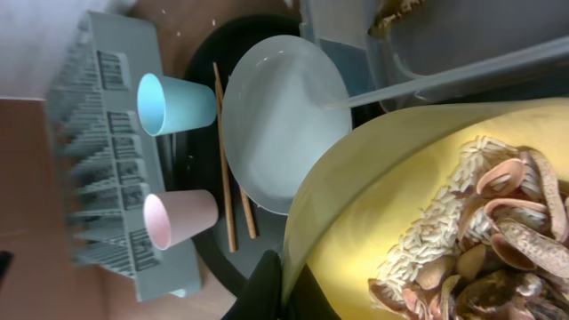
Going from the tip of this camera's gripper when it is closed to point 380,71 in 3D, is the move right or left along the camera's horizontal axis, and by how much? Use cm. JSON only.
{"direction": "right", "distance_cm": 8.1}

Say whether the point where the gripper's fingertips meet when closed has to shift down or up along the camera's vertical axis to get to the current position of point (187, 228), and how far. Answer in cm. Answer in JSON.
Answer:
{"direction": "down", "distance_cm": 5.7}

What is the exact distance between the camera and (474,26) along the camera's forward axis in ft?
0.65

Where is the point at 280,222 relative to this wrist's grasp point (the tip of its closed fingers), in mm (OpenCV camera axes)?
(-2, 41, 250)

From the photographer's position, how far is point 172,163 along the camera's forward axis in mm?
482

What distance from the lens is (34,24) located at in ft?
1.87

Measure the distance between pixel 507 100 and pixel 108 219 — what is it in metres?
0.81

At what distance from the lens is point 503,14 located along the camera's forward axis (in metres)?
0.19

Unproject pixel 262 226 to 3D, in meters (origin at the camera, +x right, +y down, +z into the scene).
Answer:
(-0.025, 0.085, 0.368)

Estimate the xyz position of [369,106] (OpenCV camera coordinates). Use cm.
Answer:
(7.4, -4.5, 24.4)

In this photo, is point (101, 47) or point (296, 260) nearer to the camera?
point (296, 260)

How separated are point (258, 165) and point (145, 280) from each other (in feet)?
0.87

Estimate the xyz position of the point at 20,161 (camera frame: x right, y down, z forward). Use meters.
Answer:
(-0.782, 0.006, 0.853)

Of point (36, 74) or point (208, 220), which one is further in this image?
point (36, 74)

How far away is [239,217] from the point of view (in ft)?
1.31

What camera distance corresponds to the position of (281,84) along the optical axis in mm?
319

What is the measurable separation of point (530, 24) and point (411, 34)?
7.2 cm

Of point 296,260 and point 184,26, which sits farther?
point 184,26

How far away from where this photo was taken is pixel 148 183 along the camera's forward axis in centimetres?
46.2

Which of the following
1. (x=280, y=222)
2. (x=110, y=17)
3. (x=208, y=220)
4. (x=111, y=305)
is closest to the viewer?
(x=280, y=222)

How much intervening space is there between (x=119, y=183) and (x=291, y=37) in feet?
1.10

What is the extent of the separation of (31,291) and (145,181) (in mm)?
713

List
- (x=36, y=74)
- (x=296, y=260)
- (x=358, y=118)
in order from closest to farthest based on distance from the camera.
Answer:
1. (x=296, y=260)
2. (x=358, y=118)
3. (x=36, y=74)

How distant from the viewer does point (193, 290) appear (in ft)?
1.62

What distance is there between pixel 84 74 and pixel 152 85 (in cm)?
33.7

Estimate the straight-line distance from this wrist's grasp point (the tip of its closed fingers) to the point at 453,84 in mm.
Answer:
189

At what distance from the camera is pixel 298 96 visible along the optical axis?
1.003ft
